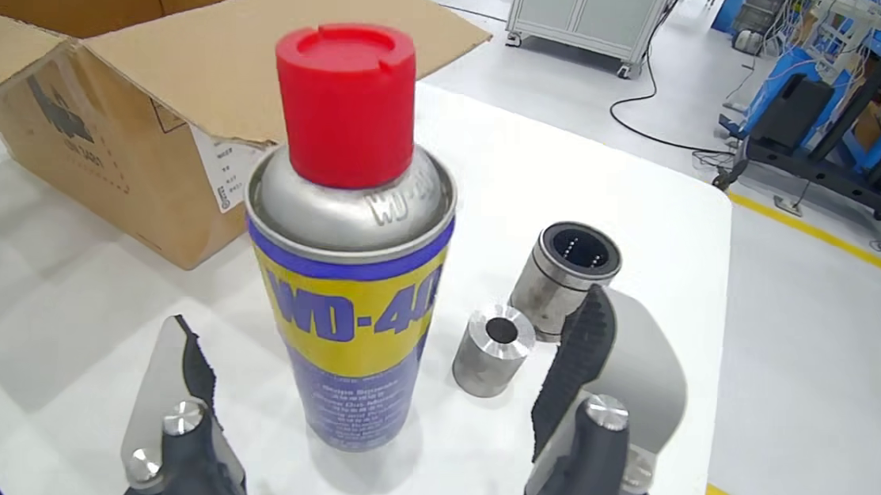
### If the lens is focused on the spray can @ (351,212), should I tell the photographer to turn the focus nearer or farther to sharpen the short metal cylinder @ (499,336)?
farther

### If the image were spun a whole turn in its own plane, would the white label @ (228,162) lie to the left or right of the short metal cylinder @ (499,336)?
left

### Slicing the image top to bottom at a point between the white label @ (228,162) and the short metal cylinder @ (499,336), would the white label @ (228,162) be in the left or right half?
left

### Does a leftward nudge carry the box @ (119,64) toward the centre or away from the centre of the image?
away from the centre

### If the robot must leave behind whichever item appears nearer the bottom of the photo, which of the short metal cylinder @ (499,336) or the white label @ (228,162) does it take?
the white label

